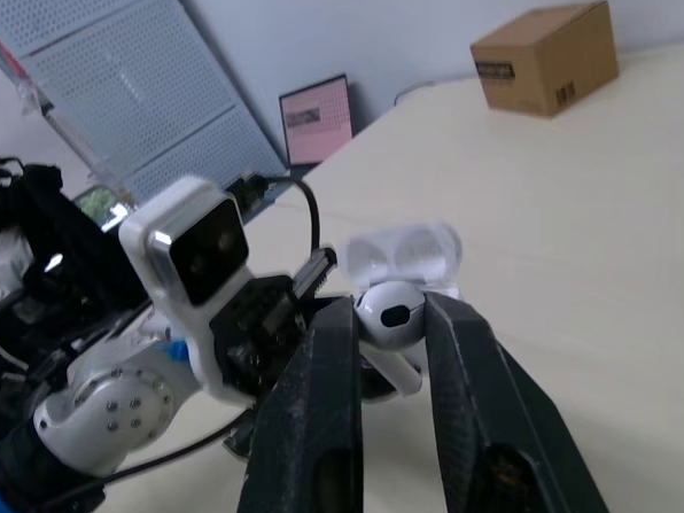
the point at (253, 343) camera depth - 21 cm
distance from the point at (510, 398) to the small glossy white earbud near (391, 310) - 4 cm
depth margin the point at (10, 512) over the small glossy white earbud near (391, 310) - 14 cm
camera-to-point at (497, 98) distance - 61 cm
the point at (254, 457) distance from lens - 6 cm
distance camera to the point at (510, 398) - 6 cm
